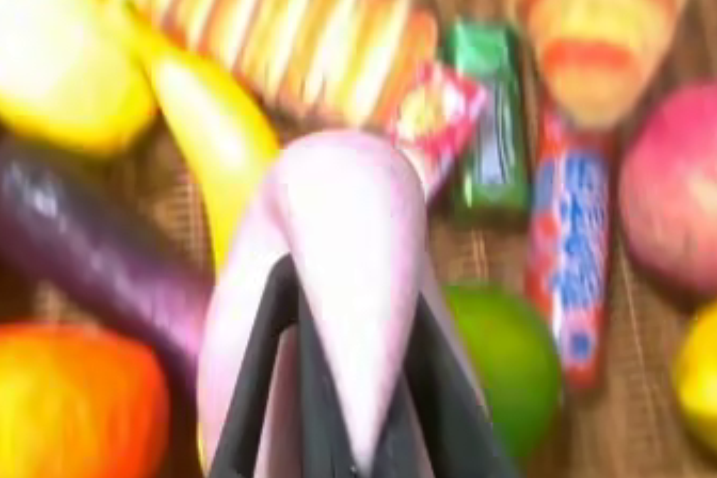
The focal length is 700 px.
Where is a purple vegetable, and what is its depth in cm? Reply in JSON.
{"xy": [62, 233], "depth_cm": 24.5}
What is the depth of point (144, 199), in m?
0.293
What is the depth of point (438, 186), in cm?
25.5
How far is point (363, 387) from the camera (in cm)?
8.7
